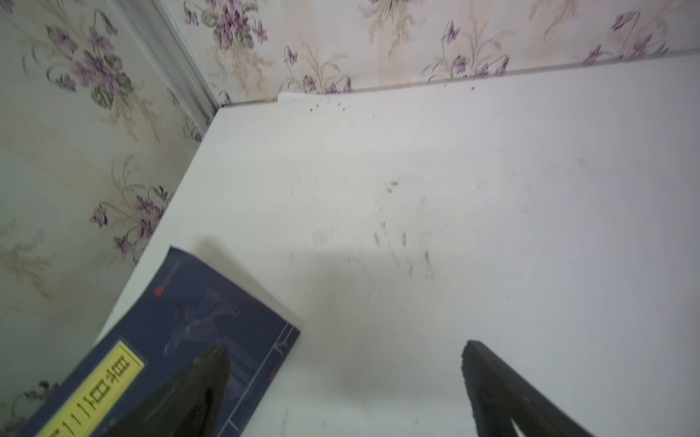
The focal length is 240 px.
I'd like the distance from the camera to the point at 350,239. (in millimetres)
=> 233 millimetres
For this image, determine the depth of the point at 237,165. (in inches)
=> 12.8 inches
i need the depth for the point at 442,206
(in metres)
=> 0.238 metres
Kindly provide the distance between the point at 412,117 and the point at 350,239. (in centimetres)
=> 18.9 centimetres
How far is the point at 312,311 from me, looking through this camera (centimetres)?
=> 20.2 centimetres
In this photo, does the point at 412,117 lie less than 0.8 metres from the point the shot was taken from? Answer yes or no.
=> Yes
